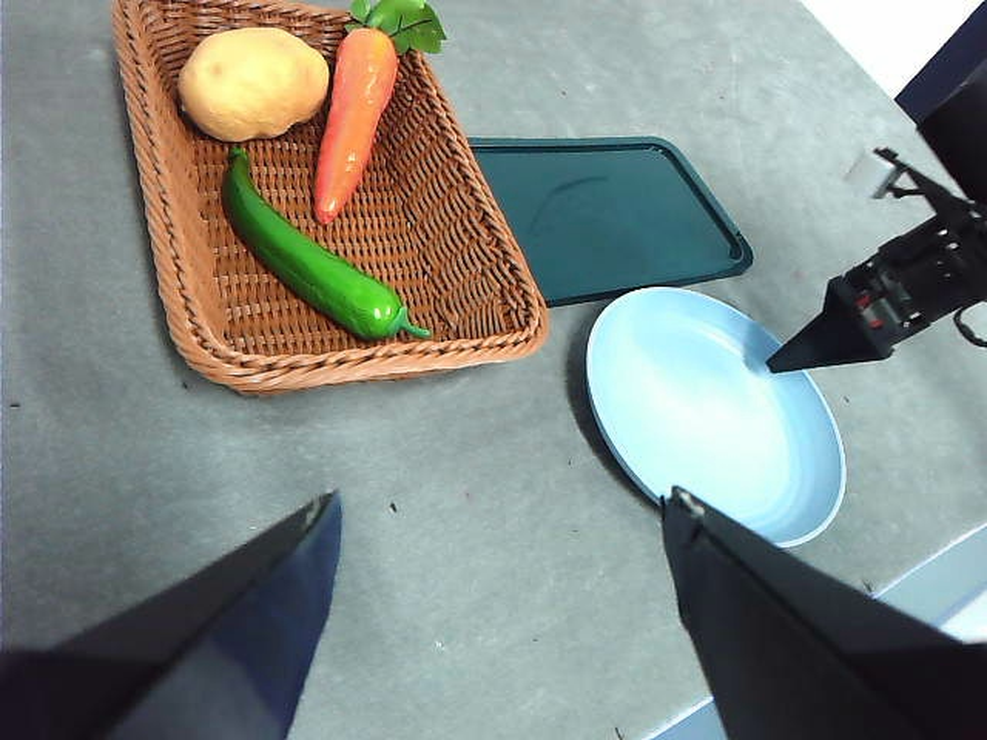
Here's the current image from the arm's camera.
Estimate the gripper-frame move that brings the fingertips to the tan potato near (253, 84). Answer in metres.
The hand-frame displacement from the fingertips to the tan potato near (253, 84) is 0.146 m to the left, 0.084 m up and 0.334 m forward.

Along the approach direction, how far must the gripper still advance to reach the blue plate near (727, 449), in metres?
0.321 m ahead.

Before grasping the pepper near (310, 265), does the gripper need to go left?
yes

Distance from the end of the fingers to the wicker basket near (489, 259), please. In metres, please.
Looks like 0.308 m.

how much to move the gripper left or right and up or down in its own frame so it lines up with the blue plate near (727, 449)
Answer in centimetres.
The in-plane displacement from the gripper axis to the blue plate near (727, 449) amounts to 14.9 cm to the right and 14.5 cm down.

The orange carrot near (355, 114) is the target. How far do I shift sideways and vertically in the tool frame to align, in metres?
It's 0.094 m to the left and 0.067 m up in the gripper's frame.

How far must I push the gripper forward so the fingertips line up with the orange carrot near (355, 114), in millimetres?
358 mm more.

